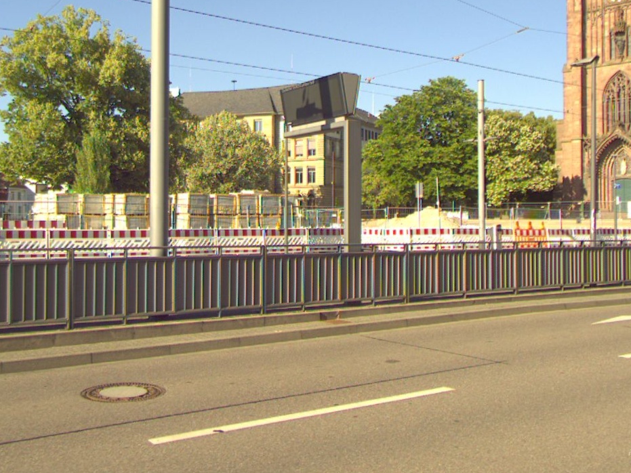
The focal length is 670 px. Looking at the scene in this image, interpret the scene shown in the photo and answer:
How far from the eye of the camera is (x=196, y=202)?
2614 centimetres

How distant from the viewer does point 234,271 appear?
365 inches

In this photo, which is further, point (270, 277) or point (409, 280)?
point (409, 280)

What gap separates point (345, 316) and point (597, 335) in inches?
130

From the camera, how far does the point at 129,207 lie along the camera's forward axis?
25448mm

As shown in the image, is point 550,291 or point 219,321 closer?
point 219,321

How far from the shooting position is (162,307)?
856cm

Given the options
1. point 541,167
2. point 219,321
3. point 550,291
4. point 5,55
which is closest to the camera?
point 219,321

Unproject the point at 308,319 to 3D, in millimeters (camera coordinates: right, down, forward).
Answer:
(-128, 1143, 9755)

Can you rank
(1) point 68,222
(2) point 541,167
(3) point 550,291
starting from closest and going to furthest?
(3) point 550,291
(1) point 68,222
(2) point 541,167

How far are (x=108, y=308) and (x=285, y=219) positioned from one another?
63.9 feet

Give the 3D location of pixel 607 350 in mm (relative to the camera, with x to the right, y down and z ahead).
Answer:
(3344, 1257, 8514)

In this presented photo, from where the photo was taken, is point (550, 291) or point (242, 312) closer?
point (242, 312)

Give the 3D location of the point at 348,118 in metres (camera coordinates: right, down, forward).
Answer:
(0.49, -1.80, 10.74)

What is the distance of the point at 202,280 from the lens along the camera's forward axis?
29.5 feet

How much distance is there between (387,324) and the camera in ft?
34.0

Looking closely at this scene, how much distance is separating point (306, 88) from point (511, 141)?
76163 mm

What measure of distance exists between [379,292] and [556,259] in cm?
480

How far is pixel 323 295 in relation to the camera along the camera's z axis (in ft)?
34.0

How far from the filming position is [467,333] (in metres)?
9.66

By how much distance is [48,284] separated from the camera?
25.0ft

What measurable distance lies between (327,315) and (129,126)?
55.3 m

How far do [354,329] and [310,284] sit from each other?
920mm
